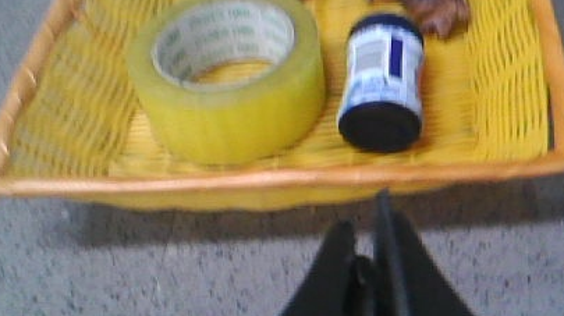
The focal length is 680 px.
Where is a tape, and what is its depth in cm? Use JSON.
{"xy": [243, 120], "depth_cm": 36.5}
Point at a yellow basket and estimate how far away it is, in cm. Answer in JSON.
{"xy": [70, 134], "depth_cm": 37.8}
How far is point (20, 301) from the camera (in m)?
0.347
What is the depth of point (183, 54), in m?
0.426
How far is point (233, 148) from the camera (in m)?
0.378
